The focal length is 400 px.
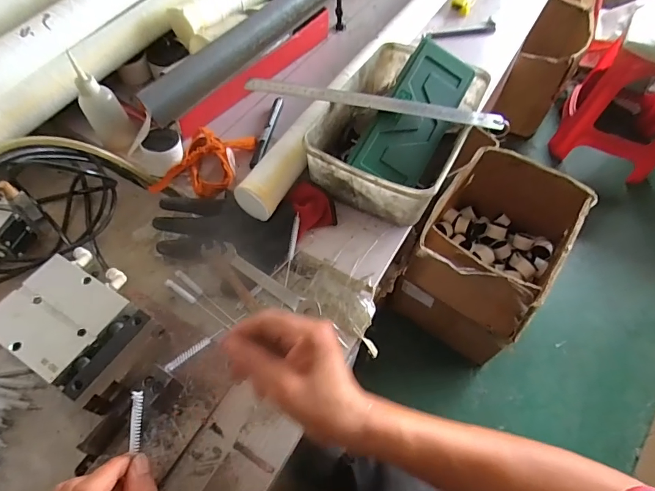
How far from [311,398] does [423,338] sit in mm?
939

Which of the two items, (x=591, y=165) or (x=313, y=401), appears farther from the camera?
(x=591, y=165)

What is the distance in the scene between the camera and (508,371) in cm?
114.6

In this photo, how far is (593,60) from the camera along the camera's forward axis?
1792 millimetres

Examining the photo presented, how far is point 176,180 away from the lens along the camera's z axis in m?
0.540

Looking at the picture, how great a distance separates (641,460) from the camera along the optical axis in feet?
3.381

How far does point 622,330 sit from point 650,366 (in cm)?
13.5

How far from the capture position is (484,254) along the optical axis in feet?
3.794

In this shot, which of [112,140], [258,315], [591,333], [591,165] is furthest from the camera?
[591,165]

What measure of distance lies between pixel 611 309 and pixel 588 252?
0.681 feet

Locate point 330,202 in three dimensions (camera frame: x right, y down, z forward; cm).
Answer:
(0.4, -5.3, 49.3)

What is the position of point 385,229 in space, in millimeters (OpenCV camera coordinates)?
(72, -20, 501)

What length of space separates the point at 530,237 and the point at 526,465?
1.041m

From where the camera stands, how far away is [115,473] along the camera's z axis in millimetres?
300

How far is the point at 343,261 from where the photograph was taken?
47.7 cm

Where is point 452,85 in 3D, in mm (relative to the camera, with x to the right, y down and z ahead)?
(170, -217, 543)

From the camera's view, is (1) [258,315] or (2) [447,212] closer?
(1) [258,315]

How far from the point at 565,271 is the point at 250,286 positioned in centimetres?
129.5

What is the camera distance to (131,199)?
21.82 inches

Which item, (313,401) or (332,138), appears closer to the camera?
(313,401)

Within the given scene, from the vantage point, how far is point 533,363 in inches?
46.58

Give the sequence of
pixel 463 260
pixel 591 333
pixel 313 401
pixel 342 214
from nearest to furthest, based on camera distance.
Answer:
pixel 313 401 → pixel 342 214 → pixel 463 260 → pixel 591 333

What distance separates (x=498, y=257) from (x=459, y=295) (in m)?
0.296
